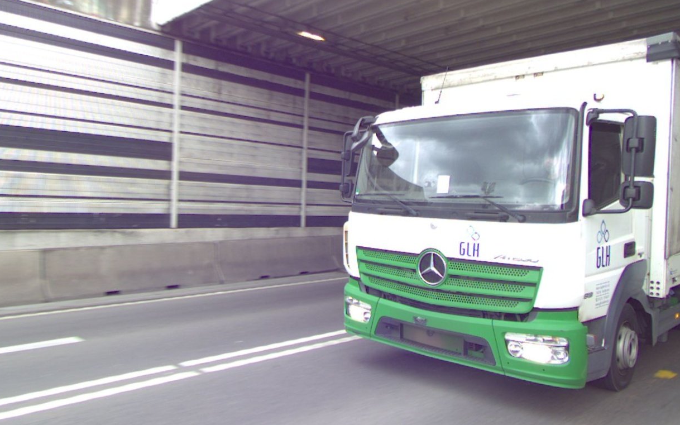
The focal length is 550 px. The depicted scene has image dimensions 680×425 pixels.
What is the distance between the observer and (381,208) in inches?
218

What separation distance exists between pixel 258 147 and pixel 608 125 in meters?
9.12

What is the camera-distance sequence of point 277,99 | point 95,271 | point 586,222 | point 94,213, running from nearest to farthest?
point 586,222, point 95,271, point 94,213, point 277,99

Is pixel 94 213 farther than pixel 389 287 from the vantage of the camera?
Yes

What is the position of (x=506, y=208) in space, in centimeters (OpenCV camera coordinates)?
(131, -3, 472)

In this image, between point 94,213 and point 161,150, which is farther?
point 161,150

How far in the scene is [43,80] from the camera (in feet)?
31.4

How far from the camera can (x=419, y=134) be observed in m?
6.46

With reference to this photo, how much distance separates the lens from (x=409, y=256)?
530 cm

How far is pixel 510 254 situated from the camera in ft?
15.3

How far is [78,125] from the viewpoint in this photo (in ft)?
33.1

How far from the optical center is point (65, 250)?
28.4ft

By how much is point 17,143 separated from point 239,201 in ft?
17.1

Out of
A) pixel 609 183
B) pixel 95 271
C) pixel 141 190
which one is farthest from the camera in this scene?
pixel 141 190

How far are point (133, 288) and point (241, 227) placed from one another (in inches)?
161

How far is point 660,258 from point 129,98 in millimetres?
9344

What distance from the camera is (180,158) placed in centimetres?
1185

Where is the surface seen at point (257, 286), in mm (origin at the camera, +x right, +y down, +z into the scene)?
(-1602, 1366, 10584)

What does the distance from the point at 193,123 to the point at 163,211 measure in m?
2.04

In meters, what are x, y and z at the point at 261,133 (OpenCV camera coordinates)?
(-1.97, -1.90, 13.60)

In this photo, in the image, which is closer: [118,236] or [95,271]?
[95,271]

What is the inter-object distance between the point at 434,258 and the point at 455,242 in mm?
251

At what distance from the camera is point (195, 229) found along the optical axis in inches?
479
